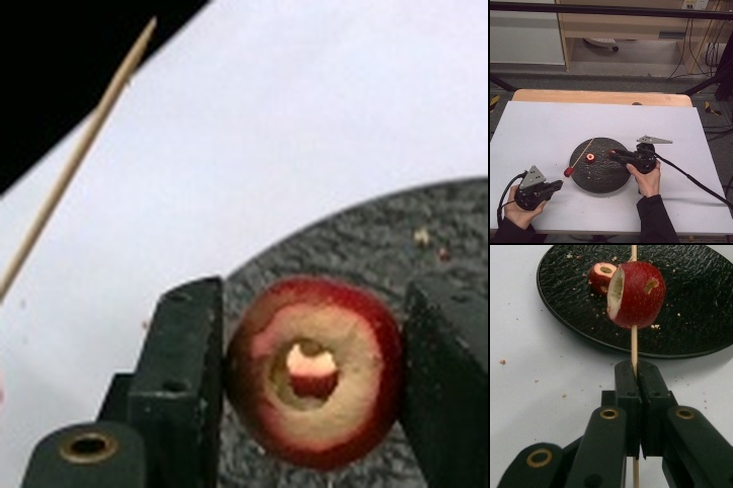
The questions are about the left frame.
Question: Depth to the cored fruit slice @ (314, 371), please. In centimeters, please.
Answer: 8.6 cm

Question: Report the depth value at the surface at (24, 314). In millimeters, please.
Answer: 378 mm

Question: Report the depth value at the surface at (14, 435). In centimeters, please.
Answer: 30.2 cm

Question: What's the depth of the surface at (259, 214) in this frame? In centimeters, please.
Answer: 32.5 cm

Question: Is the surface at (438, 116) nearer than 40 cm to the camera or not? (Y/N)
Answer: Y

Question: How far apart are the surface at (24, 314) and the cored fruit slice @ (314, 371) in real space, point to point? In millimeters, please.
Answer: 320 mm

